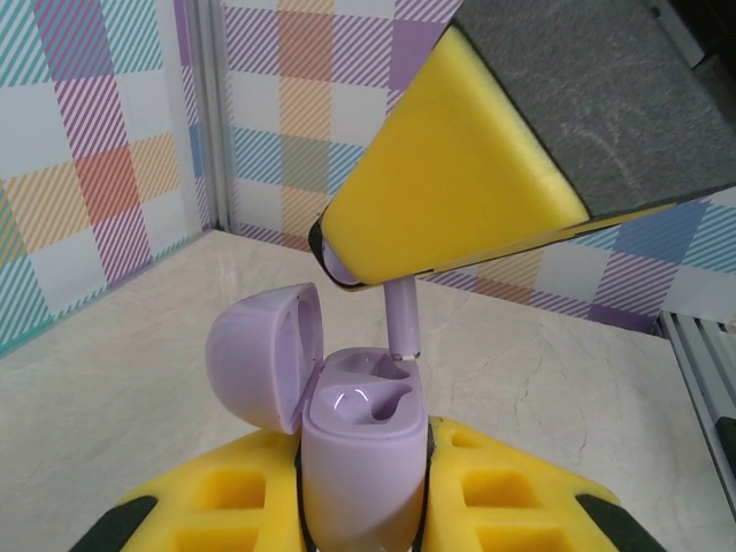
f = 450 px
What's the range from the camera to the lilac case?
It's roughly 6 centimetres from the lens.
